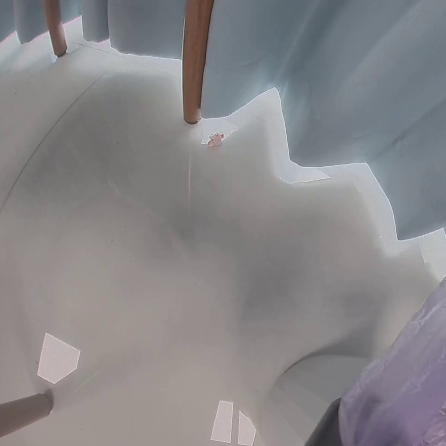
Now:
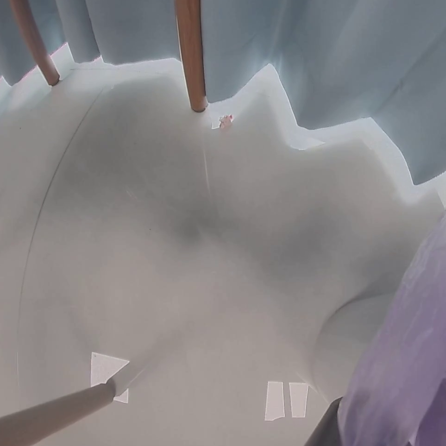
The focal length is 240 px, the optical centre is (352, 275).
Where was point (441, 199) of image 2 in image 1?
[424, 258]
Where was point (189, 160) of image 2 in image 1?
[172, 172]
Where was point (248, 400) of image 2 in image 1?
[191, 435]
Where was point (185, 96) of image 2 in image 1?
[180, 104]
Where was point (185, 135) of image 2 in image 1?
[174, 144]
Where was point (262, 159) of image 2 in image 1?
[247, 185]
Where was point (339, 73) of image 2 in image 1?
[341, 115]
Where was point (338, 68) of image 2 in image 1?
[341, 110]
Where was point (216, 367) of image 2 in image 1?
[161, 396]
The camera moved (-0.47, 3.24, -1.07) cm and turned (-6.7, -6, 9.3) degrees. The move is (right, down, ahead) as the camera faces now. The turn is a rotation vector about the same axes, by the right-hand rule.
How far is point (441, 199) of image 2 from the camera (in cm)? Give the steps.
Same point in image 1: (424, 258)
Lens distortion: too large to triangulate
Depth by eye: about 48.7 cm
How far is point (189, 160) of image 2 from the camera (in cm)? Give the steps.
Same point in image 1: (172, 172)
Lens distortion: too large to triangulate
Depth by eye: about 28.4 cm
